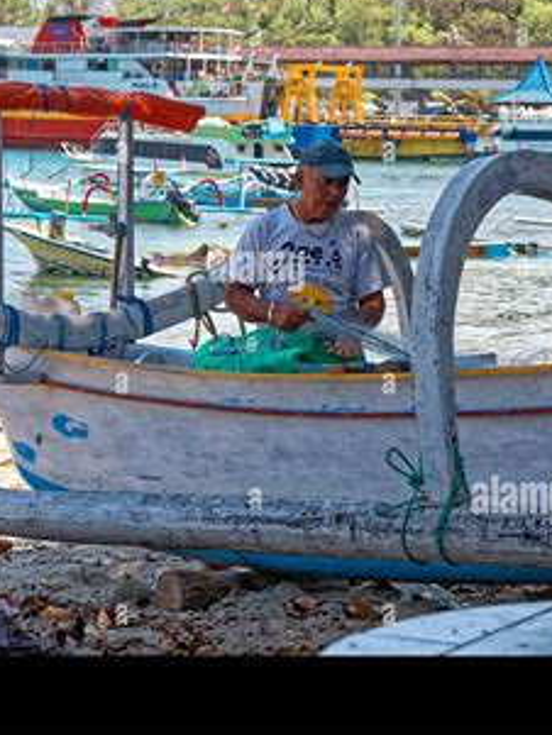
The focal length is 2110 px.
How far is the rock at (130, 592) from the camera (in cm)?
837.5
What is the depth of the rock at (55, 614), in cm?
805.5
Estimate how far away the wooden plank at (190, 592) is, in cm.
823.4
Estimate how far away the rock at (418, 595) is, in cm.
844.5
